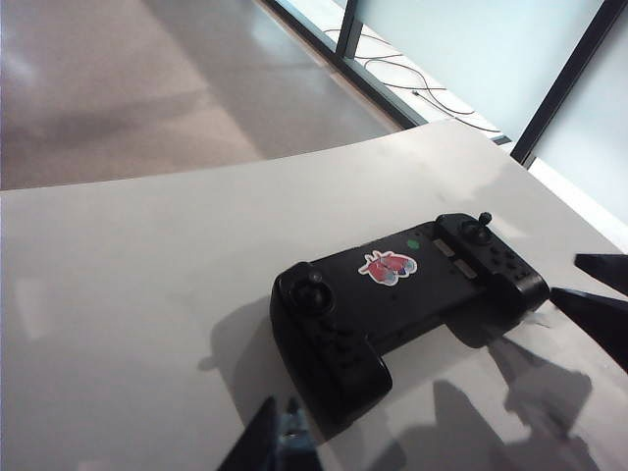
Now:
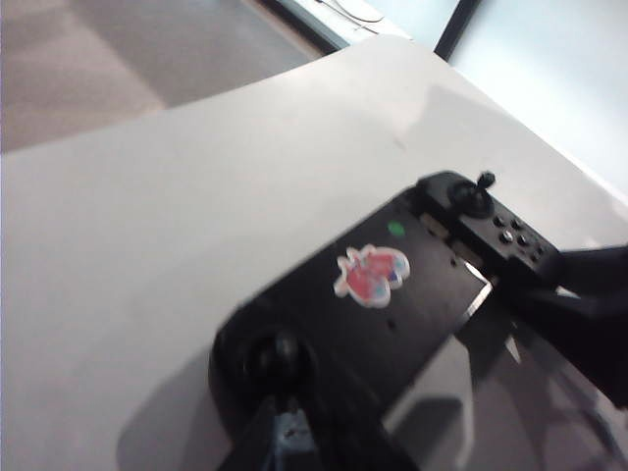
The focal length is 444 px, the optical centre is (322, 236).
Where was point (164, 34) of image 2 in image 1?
[279, 115]
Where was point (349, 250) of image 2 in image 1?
[375, 252]
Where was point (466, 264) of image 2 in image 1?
[462, 274]
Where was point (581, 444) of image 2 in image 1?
[539, 420]
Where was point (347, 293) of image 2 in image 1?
[367, 274]
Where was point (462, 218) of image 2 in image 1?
[465, 243]
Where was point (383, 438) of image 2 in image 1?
[367, 344]
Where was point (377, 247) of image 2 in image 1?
[395, 253]
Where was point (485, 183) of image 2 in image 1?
[485, 220]
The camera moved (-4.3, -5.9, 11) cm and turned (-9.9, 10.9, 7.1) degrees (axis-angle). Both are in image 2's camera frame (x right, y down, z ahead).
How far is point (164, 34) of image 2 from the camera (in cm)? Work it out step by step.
In image 1: (279, 115)
Lens distortion: small
Without the rotation = (279, 115) rotated by (9.9, -10.9, -7.1) degrees = (163, 33)
Shift in x = 163 - 164 = -1 px, too small to triangulate
Estimated depth: about 151.8 cm
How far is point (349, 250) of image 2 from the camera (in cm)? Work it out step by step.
In image 1: (375, 252)
Lens distortion: small
Without the rotation = (375, 252) rotated by (9.9, -10.9, -7.1) degrees = (287, 173)
Shift in y = 173 - 250 = -77 px
Pixels from centre = 173 - 236 = -63 px
Depth = (focal length * move down - pixels from centre * move ahead) / shift = (444 * (-5.9) - (-63) * 11) / (-77) = (-2619.6 - (-693)) / (-77) = -1926.6 / (-77) = 25.0 cm
